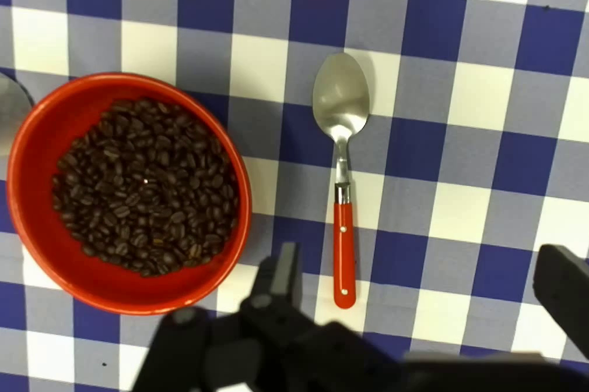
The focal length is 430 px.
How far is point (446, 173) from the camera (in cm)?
31.7
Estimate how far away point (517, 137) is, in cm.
30.9
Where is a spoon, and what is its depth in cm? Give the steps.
Position in the image: (339, 91)
Edge pixels: (341, 53), (341, 307)
Apparent span = 307 − 53 = 254 px
True span ≈ 18.9 cm
Depth = focal length × true span / apparent span = 430 × 18.9 / 254 = 32.0 cm
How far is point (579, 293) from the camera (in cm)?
13.3
